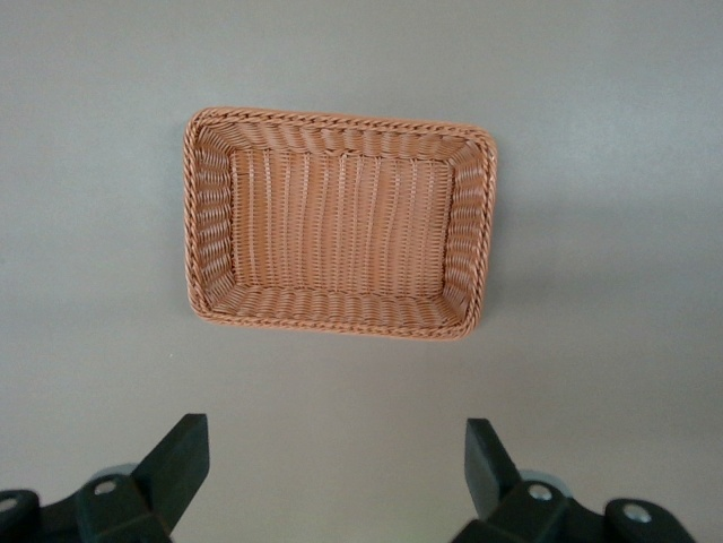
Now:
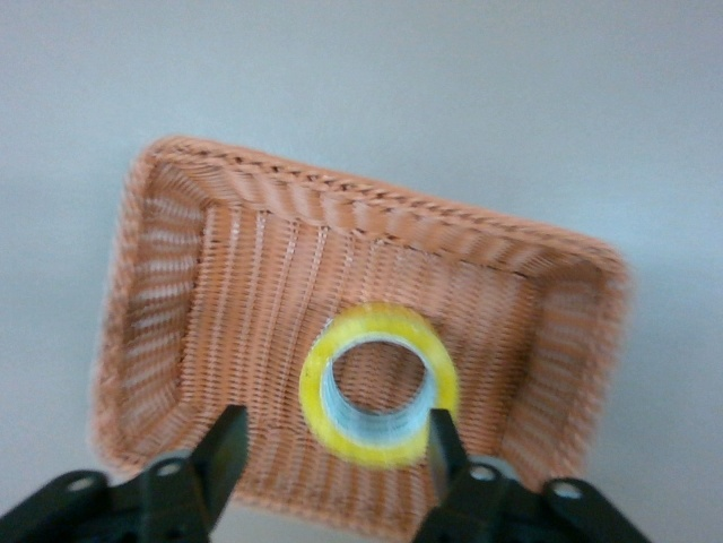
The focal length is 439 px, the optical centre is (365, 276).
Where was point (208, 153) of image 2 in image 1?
[227, 114]
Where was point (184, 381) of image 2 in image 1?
[237, 270]
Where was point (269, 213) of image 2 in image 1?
[270, 149]
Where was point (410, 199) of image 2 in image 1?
[354, 120]
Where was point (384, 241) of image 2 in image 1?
[346, 154]
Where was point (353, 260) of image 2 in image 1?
[329, 171]
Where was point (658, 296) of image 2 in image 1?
[532, 160]
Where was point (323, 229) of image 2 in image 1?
[306, 153]
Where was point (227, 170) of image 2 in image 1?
[240, 123]
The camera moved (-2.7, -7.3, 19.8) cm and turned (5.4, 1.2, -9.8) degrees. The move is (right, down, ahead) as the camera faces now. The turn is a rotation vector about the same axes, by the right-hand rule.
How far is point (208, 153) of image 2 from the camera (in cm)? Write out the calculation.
Match in image 1: (227, 114)
Lens distortion: small
Without the rotation = (227, 114) rotated by (-5.4, -1.2, 9.8) degrees = (247, 137)
Parallax in x = 247 - 208 = 39 px
Pixels from centre = 247 - 365 = -118 px
Depth = (focal length * move right - pixels from centre * move ahead) / parallax = (439 * (-2.7) - (-118) * 19.8) / 39 = (-1185.3 - (-2336.4)) / 39 = 1151.1 / 39 = 29.5 cm
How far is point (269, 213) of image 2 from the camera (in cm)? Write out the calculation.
Match in image 1: (270, 149)
Lens distortion: small
Without the rotation = (270, 149) rotated by (-5.4, -1.2, 9.8) degrees = (282, 177)
Parallax in y = 177 - 213 = -36 px
Pixels from centre = 177 - 276 = -99 px
Depth = (focal length * move down - pixels from centre * move ahead) / parallax = (439 * (-7.3) - (-99) * 19.8) / (-36) = (-3204.7 - (-1960.2)) / (-36) = -1244.5 / (-36) = 34.6 cm
